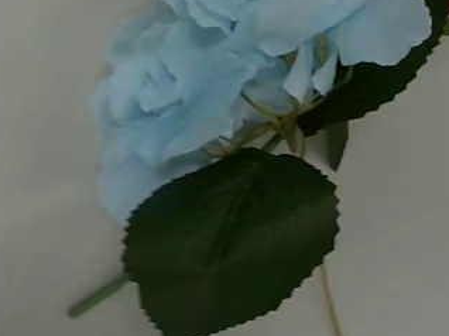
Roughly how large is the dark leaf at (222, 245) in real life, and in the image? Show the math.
Actual size ≈ 8.8 cm
Edge pixels: (138, 283), (335, 196)
Apparent size = sqrt((335 - 138)^2 + (283 - 196)^2) = 215 px
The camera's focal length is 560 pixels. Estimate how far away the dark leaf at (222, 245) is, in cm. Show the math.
Distance = focal length * actual size / apparent size = 560 * 8.8 / 215 = 22.9 cm
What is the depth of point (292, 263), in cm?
22.3
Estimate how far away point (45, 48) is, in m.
0.267
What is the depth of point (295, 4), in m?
0.219
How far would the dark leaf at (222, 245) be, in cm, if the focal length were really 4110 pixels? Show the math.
Distance = focal length * actual size / apparent size = 4110 * 8.8 / 215 = 168.2 cm
